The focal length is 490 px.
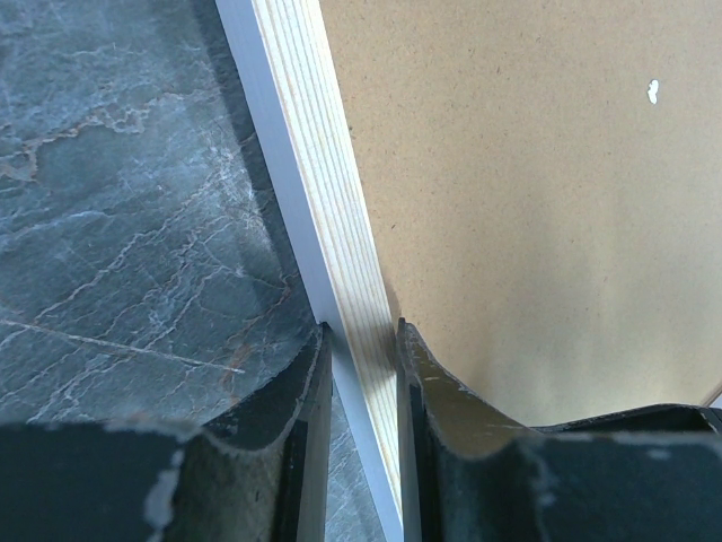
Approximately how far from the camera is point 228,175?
0.408ft

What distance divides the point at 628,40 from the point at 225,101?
0.155 metres

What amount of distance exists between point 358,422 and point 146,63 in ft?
0.291

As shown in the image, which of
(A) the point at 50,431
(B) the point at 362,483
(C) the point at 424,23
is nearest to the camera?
(A) the point at 50,431

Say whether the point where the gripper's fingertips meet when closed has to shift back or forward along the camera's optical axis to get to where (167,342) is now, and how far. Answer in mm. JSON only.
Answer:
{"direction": "back", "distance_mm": 20}

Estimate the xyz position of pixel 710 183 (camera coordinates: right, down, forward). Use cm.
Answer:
(18.5, -4.6, 25.3)

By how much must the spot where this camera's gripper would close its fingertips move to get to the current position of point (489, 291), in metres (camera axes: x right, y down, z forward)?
(0.046, -0.011, 0.029)

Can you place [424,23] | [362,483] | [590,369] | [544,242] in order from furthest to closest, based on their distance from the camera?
[590,369], [544,242], [424,23], [362,483]

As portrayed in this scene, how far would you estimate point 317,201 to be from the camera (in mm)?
121

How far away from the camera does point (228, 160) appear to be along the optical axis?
0.404 ft

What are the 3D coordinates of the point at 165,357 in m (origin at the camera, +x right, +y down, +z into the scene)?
(-0.052, 0.023, 0.130)

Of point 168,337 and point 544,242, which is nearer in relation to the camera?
point 168,337

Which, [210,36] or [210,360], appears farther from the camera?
[210,360]

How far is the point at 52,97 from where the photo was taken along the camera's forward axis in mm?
100

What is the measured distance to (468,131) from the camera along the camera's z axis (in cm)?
15.0

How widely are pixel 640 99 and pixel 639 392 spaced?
0.180m

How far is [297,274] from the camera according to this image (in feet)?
0.472

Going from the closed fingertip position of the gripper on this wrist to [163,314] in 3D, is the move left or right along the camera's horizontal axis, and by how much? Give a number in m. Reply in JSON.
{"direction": "left", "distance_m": 0.052}

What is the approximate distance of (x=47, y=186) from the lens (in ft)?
0.343

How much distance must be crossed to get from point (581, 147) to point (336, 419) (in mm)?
154

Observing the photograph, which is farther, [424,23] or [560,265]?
[560,265]

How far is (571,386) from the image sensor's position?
24.1cm

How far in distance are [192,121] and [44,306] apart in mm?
54

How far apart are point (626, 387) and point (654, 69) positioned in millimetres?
174

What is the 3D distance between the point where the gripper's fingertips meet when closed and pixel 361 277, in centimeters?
2.2

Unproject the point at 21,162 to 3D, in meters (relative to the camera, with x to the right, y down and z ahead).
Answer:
(-0.069, -0.022, 0.101)

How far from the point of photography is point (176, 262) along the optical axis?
0.124 meters
